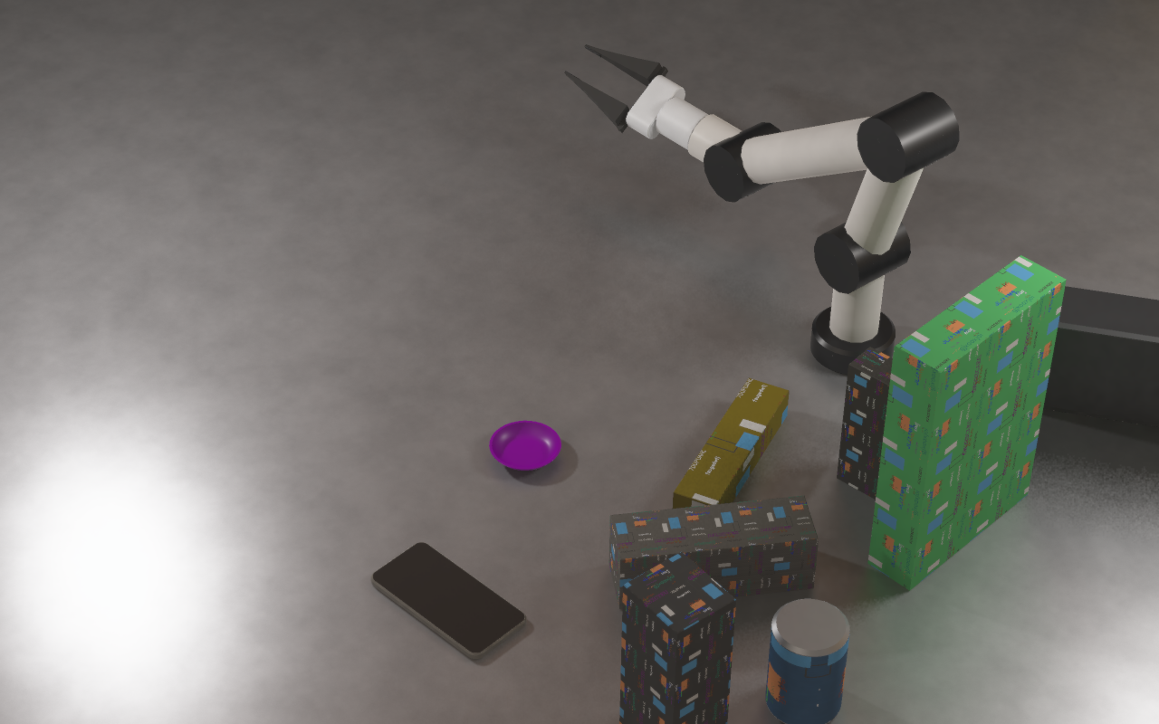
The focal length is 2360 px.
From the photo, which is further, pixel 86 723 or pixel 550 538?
pixel 550 538

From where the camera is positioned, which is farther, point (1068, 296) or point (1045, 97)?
point (1045, 97)

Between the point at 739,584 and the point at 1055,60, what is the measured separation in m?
1.104

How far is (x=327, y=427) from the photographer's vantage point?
259.9cm

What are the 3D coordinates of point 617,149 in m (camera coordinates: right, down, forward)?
(0.048, -0.270, 3.002)

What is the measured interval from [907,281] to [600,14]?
686 millimetres

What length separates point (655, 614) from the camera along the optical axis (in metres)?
2.120

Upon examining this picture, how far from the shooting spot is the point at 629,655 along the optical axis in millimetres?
2194

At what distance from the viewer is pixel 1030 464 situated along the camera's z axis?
2490 mm

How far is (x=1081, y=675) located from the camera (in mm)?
2329

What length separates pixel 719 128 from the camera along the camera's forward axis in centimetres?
280.5

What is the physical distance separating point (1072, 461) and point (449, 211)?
0.826 metres

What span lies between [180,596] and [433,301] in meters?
0.533

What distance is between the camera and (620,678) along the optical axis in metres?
2.229

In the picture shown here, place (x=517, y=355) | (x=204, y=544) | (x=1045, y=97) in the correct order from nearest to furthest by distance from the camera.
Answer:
(x=204, y=544), (x=517, y=355), (x=1045, y=97)

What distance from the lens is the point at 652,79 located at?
2.874 m

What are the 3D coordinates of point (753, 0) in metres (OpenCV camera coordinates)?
(0.242, -0.502, 3.275)
